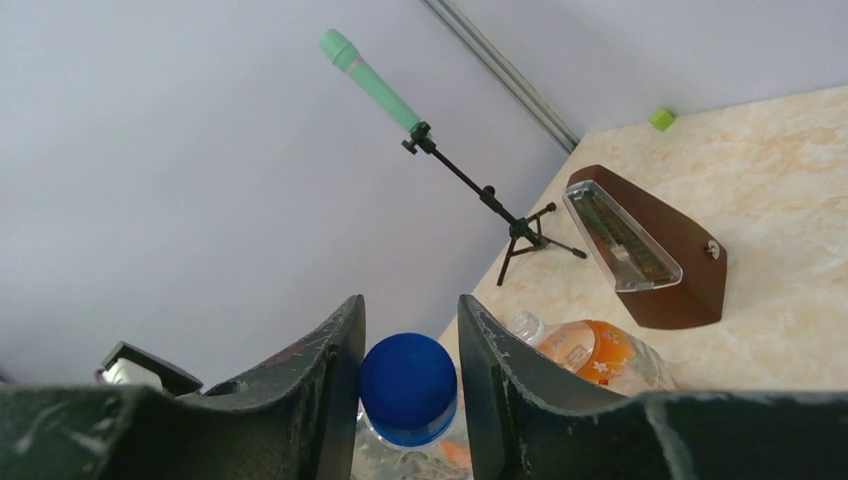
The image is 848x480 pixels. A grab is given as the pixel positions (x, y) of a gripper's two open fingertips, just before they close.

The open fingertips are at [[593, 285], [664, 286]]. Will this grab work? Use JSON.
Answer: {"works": false, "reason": "slips"}

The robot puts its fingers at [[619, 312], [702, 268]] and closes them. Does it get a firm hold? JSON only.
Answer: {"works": false, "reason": "misses"}

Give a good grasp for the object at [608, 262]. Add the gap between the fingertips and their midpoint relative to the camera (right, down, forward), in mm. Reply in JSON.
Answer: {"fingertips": [[563, 223], [635, 175]], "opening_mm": 85, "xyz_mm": [178, -43, 442]}

